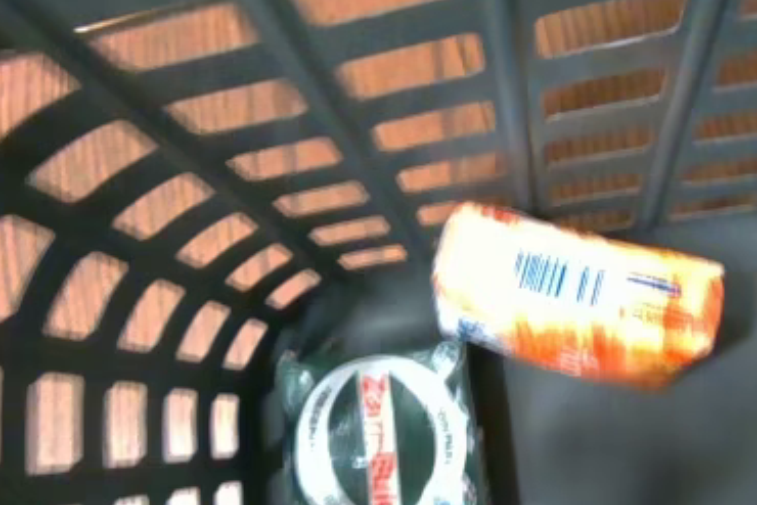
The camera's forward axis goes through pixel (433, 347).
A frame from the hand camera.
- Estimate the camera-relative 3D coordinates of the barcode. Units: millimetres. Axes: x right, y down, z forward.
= (30, -18, 174)
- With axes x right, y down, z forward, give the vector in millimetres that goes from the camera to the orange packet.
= (40, -11, 171)
